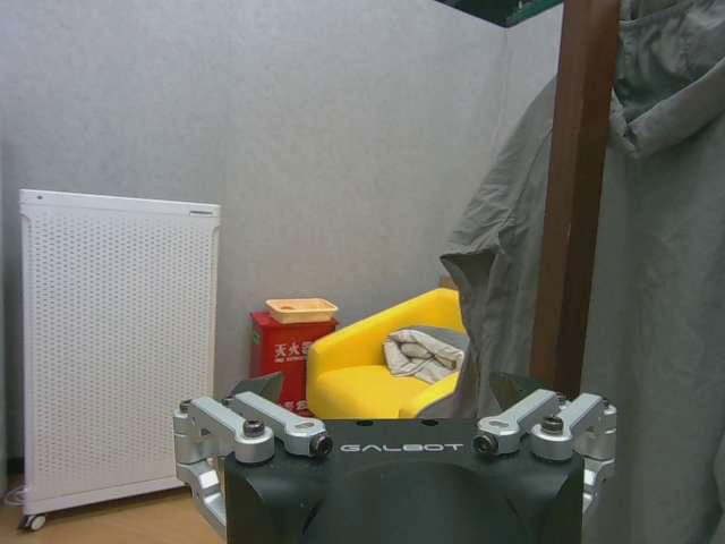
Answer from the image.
Prompt: Distance of the spot at (222, 307) from the lens, in metres? Use a full sentence.
Response: Measured from the camera, the spot at (222, 307) is 1.92 m away.

Prompt: I'd like to know which is nearer the camera: the spot at (42, 31) or the spot at (378, 300). Use a full sentence.
Response: The spot at (42, 31) and the spot at (378, 300) differ in depth, and the closer of them is the spot at (42, 31).

Prompt: Camera-wise, the spot at (356, 292) or the spot at (74, 392), which is closer? Use a full sentence.
Response: From the camera's viewpoint, the closer of the spot at (356, 292) and the spot at (74, 392) is the spot at (74, 392).

